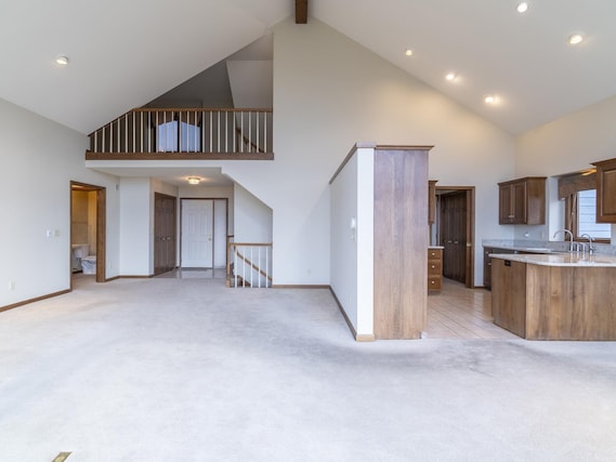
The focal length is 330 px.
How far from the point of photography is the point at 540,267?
3.56 metres

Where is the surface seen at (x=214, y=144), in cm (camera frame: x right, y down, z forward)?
(-240, -223, 843)

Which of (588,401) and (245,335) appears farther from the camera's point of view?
(245,335)

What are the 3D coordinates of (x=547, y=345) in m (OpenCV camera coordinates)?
(2.44, 1.17, 3.41)

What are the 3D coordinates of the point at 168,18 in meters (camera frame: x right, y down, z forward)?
(-2.07, -3.15, 4.85)

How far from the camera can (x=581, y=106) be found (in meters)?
4.94

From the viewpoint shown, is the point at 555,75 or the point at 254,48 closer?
the point at 555,75

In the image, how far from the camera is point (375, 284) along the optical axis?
3.51 m

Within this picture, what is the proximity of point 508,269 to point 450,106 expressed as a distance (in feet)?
12.9

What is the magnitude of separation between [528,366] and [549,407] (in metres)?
0.74

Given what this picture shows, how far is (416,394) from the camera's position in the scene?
236cm

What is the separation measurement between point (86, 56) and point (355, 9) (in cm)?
418

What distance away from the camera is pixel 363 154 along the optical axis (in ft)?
11.3

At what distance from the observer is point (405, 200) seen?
3494 mm

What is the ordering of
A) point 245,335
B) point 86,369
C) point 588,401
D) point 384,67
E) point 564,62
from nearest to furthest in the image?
point 588,401, point 86,369, point 245,335, point 564,62, point 384,67

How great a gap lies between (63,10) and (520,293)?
244 inches

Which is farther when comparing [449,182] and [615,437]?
[449,182]

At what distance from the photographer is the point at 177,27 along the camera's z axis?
5.09 meters

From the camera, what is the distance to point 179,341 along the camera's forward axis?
341cm

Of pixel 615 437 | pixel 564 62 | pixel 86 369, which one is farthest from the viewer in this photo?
pixel 564 62

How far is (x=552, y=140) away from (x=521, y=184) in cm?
83

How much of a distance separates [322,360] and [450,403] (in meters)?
1.11

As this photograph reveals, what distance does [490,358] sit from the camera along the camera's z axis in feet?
9.96
